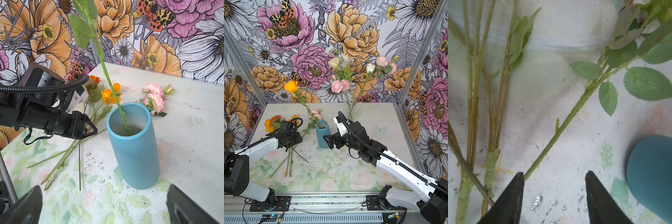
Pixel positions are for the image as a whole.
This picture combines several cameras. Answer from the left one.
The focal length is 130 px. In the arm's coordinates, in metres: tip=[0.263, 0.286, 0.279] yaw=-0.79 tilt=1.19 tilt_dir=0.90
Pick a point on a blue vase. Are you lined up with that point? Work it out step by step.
Blue vase: pixel (134, 149)
Spot straight below the gripper: (136, 220)
Gap right in the picture ≈ 0.026 m
Gap up in the picture ≈ 0.070 m
Picture right, in the arm's axes = (cos(yaw), sin(yaw)) = (cos(-0.79), sin(-0.79)) = (0.704, -0.710)
Picture up, in the arm's axes = (-sin(yaw), cos(yaw)) = (0.710, 0.704)
Move = gap right · picture right + gap up · picture up = 0.026 · (0.704, -0.710) + 0.070 · (0.710, 0.704) = (0.068, 0.031) m
Target = tip + move = (0.263, 0.286) + (0.068, 0.031) = (0.331, 0.317) m
Length of the move = √(0.068² + 0.031²) = 0.075 m
Lined up (within 0.02 m)? 0.075 ≥ 0.02, so no
